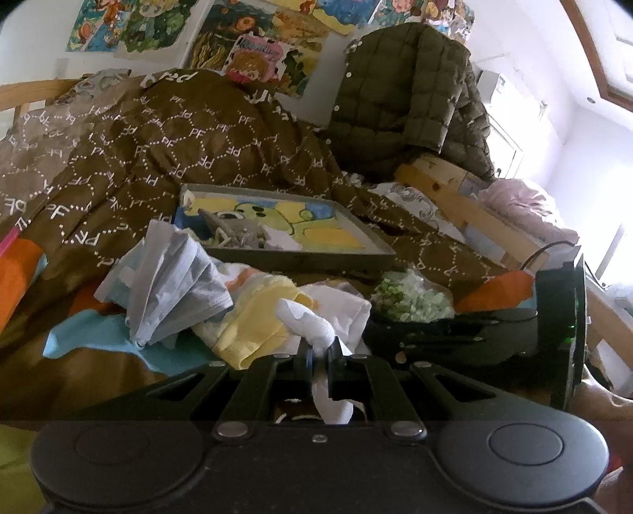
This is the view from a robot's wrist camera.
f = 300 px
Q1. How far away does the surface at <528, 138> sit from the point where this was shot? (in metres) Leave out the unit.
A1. 1.803

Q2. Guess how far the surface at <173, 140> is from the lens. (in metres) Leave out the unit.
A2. 0.535

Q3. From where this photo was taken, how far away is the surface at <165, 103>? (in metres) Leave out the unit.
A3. 0.566

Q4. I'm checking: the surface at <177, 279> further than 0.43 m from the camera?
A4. nope

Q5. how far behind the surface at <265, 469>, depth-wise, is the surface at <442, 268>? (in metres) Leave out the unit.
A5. 0.494

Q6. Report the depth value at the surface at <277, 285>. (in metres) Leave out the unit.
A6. 0.279

